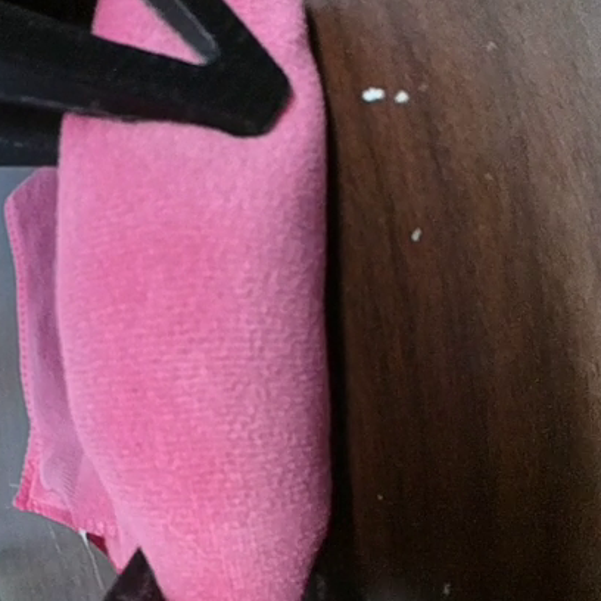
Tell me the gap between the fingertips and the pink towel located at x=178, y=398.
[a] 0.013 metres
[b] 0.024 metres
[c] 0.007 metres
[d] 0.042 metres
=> [d]
